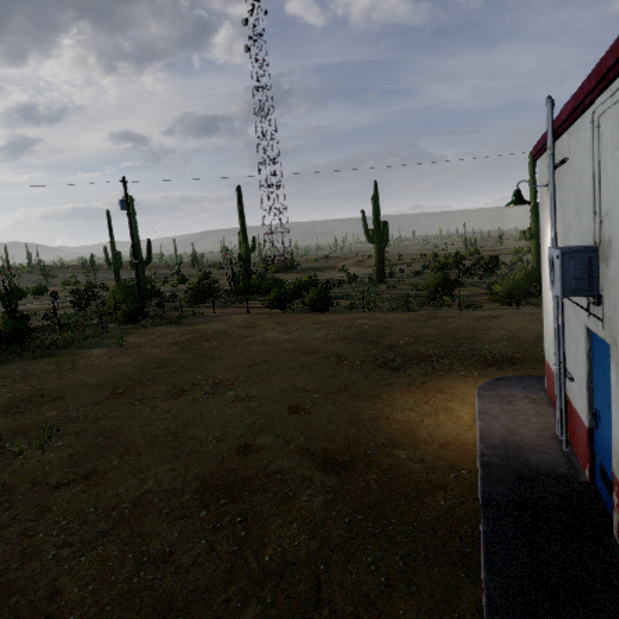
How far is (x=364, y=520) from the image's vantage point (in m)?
5.84

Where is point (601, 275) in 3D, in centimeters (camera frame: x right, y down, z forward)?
(324, -38, 501)

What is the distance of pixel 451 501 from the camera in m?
6.05

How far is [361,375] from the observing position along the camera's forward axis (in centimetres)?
1190

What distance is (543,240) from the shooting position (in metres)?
8.84

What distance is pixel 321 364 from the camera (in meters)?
13.4

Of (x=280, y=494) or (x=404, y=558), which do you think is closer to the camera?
(x=404, y=558)

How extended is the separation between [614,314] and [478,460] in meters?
3.35

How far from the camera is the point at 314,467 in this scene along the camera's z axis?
23.8 ft

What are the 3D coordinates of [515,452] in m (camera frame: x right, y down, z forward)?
(3.25, 2.26, 7.19)

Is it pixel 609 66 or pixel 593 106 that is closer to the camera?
pixel 609 66

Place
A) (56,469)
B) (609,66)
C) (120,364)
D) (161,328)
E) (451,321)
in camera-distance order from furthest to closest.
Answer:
(161,328) → (451,321) → (120,364) → (56,469) → (609,66)

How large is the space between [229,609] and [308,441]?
3817 millimetres

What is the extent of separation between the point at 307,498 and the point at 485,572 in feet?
8.15

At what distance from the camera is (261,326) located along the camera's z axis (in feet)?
72.9

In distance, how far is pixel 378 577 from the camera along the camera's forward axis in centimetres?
481

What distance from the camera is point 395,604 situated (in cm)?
445

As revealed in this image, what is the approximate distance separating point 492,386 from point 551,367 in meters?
1.73

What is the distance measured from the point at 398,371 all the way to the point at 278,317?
14128 millimetres

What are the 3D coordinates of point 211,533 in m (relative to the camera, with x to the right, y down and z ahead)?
(-1.28, 2.89, 5.82)

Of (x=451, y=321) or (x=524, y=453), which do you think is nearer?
(x=524, y=453)

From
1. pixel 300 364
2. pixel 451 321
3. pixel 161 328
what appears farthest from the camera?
pixel 161 328

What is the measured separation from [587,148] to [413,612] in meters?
5.37
